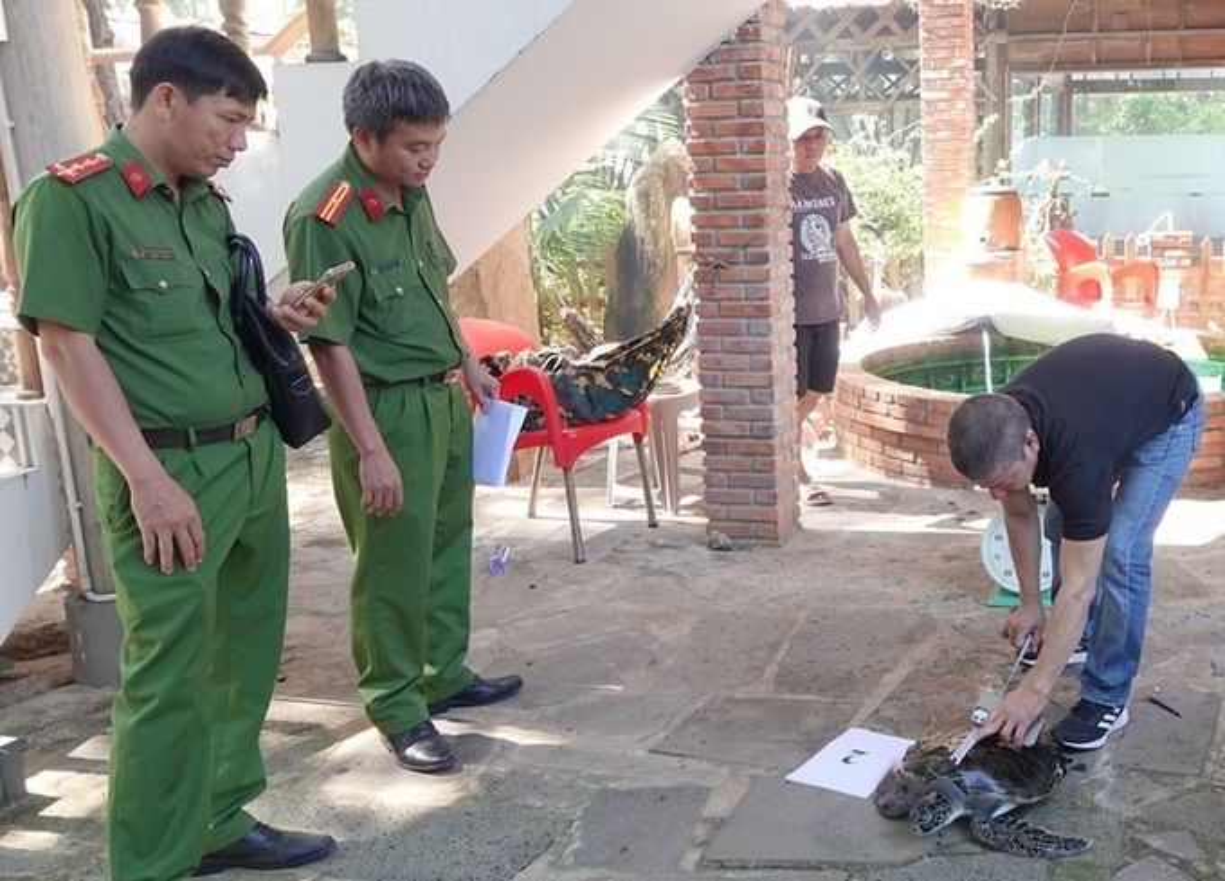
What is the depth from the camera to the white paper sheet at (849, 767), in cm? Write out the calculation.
Edge pixels: (785, 779), (914, 741)
True size parallel to the image plane ≈ 35.6 cm
Apparent size = √((914 - 785)² + (779 - 741)²) = 134 px
Focal length ≈ 1280 px
Distance = focal length × true size / apparent size = 1280 × 35.6 / 134 = 340.1 cm
